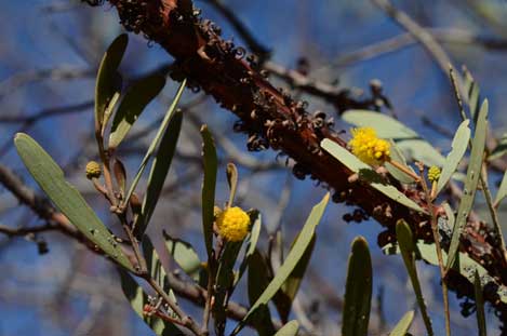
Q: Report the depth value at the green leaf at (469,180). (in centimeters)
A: approximately 19.5cm
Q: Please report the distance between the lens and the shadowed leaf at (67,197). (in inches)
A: approximately 7.6in
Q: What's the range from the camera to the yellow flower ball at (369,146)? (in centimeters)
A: approximately 20.1cm
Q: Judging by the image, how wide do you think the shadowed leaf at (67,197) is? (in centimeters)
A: approximately 0.5cm
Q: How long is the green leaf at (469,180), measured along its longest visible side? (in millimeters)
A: approximately 31mm
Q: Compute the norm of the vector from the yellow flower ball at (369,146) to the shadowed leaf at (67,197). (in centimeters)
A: approximately 5.7cm
